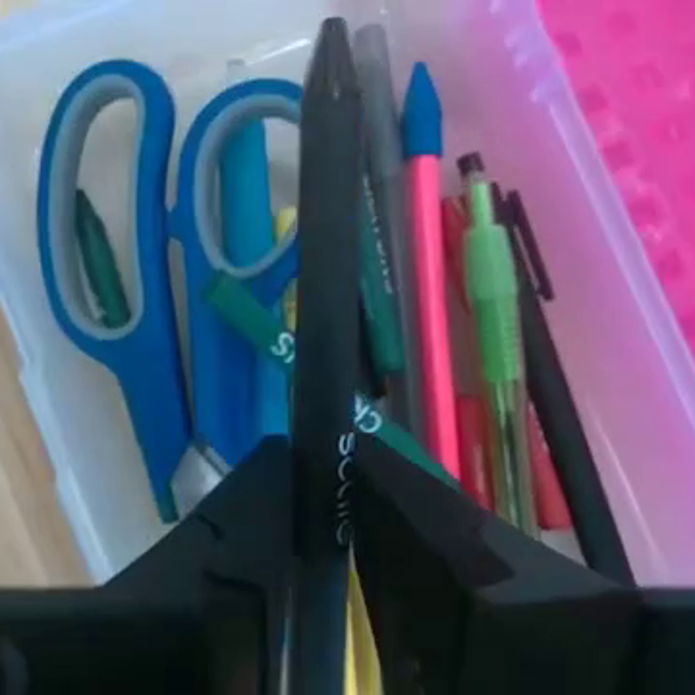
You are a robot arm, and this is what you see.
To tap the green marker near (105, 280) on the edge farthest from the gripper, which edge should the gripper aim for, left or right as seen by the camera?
Left
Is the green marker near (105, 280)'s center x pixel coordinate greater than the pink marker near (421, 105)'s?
No
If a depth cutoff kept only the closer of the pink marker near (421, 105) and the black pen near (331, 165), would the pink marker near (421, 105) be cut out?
Yes
